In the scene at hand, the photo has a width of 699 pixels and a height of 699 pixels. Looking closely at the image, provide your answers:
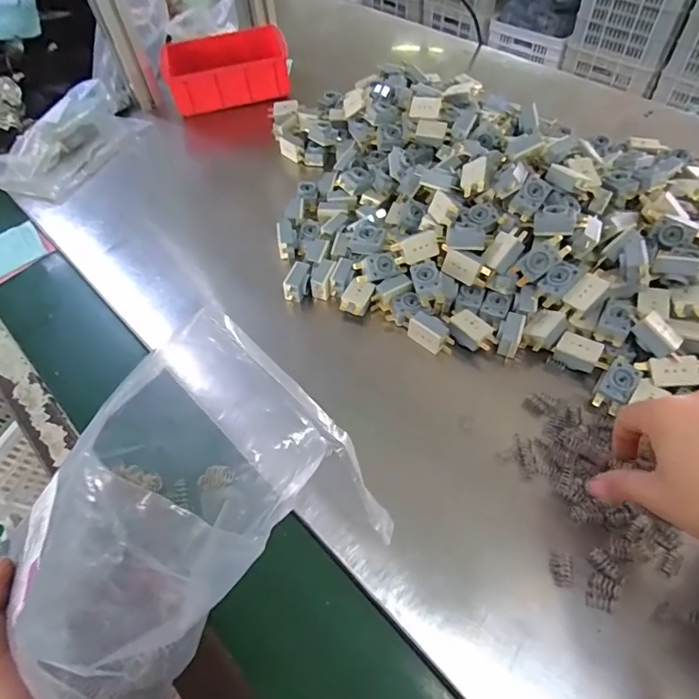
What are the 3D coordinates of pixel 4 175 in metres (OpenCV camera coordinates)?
(-0.498, -0.251, 0.682)

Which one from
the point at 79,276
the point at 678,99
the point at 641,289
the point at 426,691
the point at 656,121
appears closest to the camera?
the point at 426,691

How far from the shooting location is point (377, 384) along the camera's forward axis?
22.55 inches

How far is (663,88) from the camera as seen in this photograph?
1820 millimetres

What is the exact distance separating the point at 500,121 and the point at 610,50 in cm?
177.8

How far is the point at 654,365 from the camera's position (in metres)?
0.433

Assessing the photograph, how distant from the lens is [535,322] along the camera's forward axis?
47.1cm

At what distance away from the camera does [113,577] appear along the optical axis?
17.1 cm

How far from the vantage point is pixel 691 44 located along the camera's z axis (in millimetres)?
1691

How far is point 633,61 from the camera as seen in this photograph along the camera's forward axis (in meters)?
1.845

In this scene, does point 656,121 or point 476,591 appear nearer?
point 476,591

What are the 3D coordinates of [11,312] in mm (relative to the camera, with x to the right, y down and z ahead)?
(-412, -45, 575)

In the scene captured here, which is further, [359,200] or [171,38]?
[171,38]

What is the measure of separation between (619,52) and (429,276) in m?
2.018

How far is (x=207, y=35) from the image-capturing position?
0.850 meters

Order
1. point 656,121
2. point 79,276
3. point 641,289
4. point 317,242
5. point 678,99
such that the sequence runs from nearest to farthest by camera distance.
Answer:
1. point 641,289
2. point 317,242
3. point 79,276
4. point 656,121
5. point 678,99

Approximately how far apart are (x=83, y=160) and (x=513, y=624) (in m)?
0.824

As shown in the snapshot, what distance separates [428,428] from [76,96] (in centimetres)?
74.6

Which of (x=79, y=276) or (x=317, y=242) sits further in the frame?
(x=79, y=276)

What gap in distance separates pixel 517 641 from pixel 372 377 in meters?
0.304

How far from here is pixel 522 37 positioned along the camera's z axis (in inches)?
83.22

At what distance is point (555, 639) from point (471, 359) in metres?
0.271

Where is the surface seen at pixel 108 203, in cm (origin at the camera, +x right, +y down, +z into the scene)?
(-37.2, -22.6, 72.8)
